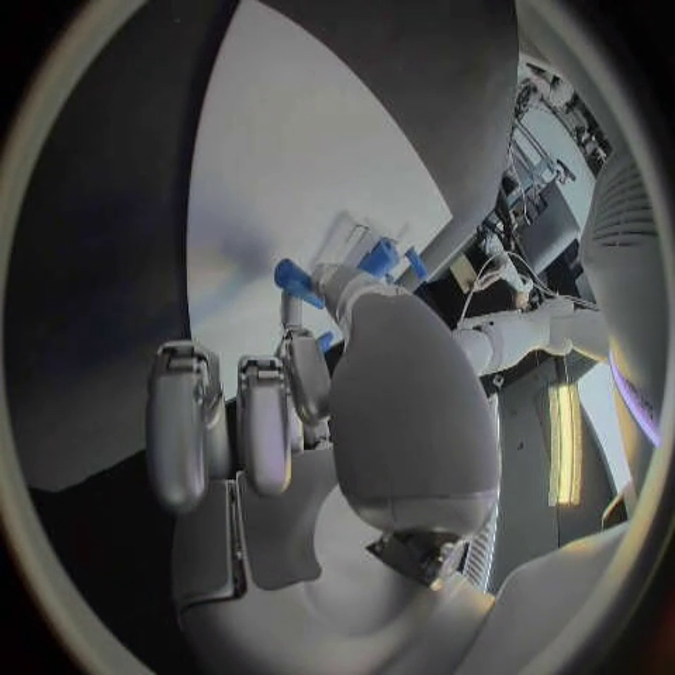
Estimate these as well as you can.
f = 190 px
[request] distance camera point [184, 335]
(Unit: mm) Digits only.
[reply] 125
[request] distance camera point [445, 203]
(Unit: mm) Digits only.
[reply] 227
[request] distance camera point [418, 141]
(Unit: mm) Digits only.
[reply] 111
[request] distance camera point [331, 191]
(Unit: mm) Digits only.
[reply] 114
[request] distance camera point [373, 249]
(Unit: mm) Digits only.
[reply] 170
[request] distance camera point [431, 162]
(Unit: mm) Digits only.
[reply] 139
